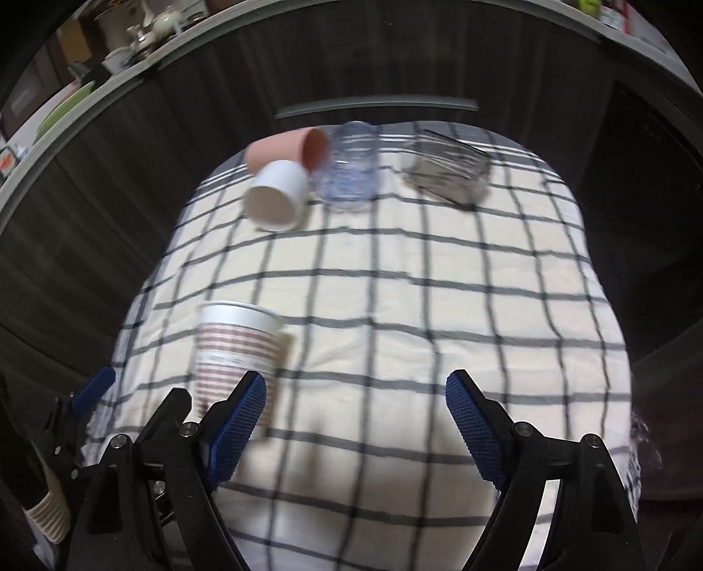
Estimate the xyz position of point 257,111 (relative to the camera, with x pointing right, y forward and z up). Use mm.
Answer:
(-310, 660, 599)

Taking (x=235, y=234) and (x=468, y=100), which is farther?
(x=468, y=100)

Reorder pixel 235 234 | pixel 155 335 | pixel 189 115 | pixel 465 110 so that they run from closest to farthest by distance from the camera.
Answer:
pixel 155 335 < pixel 235 234 < pixel 465 110 < pixel 189 115

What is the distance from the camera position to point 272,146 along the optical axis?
0.975 feet

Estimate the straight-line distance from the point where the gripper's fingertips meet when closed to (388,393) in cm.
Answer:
8.1

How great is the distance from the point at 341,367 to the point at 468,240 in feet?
0.586

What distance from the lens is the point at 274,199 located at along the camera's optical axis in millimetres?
260

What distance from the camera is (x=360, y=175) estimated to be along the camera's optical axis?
0.312 meters

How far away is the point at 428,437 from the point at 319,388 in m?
0.093

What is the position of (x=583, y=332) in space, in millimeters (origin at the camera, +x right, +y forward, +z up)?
(216, 189, -29)

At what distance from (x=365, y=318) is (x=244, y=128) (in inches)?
33.69

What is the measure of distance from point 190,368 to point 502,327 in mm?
296

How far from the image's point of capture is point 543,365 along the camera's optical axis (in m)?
0.186

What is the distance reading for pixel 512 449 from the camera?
0.062m

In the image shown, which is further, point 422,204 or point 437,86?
point 437,86

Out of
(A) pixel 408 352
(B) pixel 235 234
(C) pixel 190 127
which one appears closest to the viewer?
(A) pixel 408 352

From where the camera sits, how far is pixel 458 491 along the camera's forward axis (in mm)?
153

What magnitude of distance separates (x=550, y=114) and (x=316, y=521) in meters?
0.989

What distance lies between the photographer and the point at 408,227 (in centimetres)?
27.8

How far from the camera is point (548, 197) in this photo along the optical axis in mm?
275

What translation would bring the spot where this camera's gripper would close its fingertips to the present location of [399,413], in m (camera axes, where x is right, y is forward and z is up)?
(0.031, 0.061, -0.047)

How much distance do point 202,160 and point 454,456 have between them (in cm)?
115.9

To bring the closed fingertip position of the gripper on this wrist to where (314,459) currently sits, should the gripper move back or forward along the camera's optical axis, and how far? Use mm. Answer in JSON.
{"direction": "forward", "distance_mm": 51}

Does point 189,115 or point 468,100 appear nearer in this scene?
point 468,100

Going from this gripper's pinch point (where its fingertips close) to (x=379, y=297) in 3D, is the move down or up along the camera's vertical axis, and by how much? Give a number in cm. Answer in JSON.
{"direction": "up", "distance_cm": 4.1}

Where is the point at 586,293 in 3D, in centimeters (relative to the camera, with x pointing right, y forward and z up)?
(24.0, 20.7, 0.9)

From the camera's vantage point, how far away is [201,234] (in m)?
0.328
